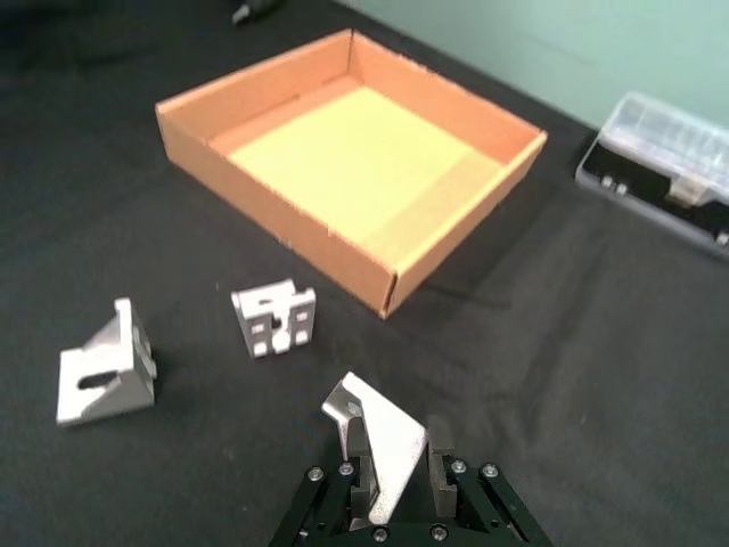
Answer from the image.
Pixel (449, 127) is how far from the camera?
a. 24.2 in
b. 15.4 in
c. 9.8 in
b.
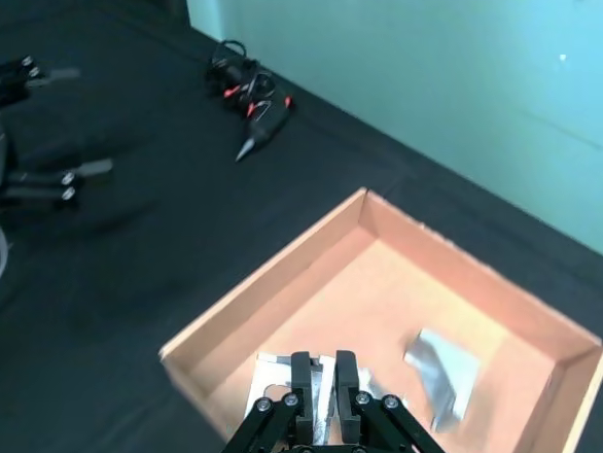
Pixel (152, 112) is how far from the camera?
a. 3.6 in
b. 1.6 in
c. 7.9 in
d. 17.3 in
d.
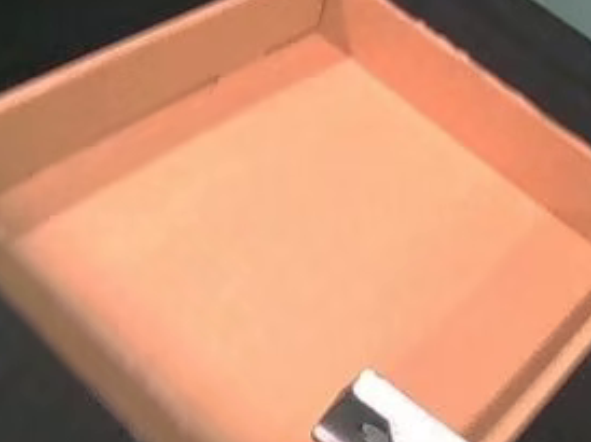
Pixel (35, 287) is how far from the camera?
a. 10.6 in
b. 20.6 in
a.
